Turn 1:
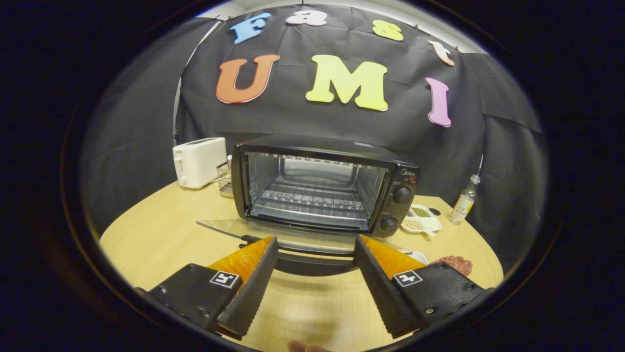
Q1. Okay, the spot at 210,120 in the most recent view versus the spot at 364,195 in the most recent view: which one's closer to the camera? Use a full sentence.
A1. Comparing how far the spot at 210,120 in the most recent view and the spot at 364,195 in the most recent view are from the camera, the nearer is the spot at 364,195 in the most recent view.

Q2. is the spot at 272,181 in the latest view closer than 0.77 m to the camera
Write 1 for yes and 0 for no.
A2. 1

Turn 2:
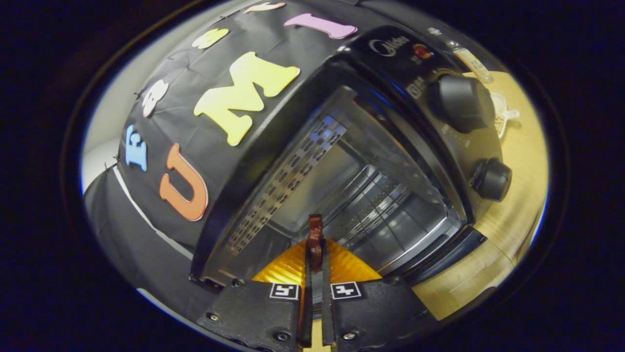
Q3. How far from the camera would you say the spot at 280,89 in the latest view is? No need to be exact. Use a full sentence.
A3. The distance between the lens and the spot at 280,89 in the latest view is 0.40 m.

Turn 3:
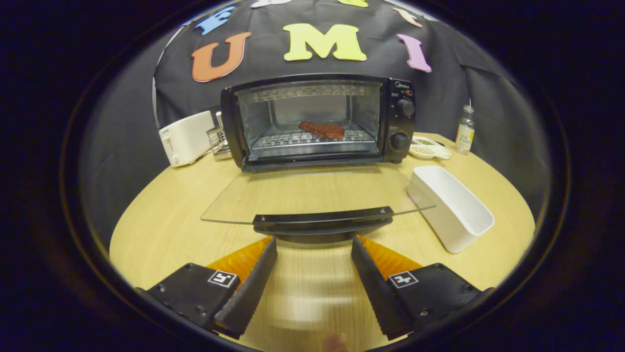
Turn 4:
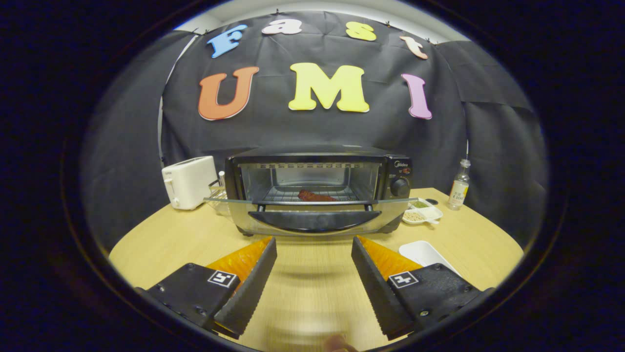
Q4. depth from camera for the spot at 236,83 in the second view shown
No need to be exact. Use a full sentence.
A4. The distance between the lens and the spot at 236,83 in the second view shown is 0.38 m.

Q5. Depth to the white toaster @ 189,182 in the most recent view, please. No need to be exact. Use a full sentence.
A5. The white toaster @ 189,182 in the most recent view has a depth from the camera of 0.37 m.

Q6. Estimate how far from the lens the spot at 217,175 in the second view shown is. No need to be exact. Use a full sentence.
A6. The estimated depth of the spot at 217,175 in the second view shown from the camera is 0.45 m.

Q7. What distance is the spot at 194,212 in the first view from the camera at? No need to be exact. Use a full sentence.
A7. Measured from the camera, the spot at 194,212 in the first view is 0.32 m away.

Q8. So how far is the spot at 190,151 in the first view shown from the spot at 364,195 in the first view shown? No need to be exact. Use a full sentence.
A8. From the spot at 190,151 in the first view shown to the spot at 364,195 in the first view shown it is 0.53 m.

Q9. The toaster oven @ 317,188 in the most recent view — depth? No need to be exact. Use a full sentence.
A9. The camera sees the toaster oven @ 317,188 in the most recent view at a depth of 0.47 m.

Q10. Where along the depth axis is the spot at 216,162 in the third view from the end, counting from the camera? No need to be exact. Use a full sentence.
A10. The spot at 216,162 in the third view from the end is at a depth of 0.44 m.

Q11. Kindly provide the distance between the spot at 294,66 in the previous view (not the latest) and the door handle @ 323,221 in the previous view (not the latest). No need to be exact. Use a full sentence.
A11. The vector from the spot at 294,66 in the previous view (not the latest) to the door handle @ 323,221 in the previous view (not the latest) has a length of 0.65 m.

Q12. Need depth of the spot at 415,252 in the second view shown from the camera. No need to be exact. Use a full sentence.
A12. The photo places the spot at 415,252 in the second view shown at a depth of 0.11 m.

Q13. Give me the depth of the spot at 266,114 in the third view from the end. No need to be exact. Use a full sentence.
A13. From where the picture was taken, the spot at 266,114 in the third view from the end is about 0.42 m away.

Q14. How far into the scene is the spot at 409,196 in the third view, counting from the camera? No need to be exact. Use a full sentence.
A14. The photo places the spot at 409,196 in the third view at a depth of 0.21 m.

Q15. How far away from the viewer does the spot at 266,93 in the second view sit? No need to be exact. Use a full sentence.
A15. The distance between the lens and the spot at 266,93 in the second view is 0.40 m.

